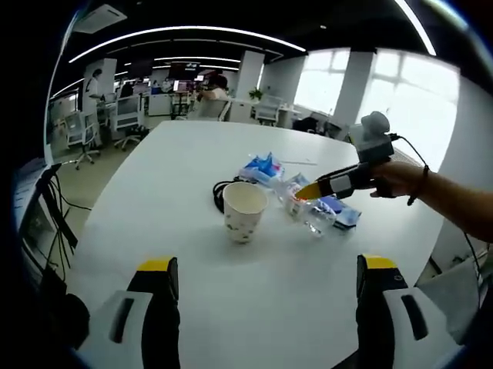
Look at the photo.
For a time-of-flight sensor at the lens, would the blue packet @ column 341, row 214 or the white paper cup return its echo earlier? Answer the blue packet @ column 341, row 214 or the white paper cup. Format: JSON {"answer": "the white paper cup"}
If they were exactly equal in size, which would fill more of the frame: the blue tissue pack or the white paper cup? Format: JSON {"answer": "the white paper cup"}
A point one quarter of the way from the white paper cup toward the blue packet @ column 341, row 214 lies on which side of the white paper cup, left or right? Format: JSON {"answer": "right"}
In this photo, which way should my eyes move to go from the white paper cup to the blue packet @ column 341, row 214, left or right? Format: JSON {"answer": "right"}
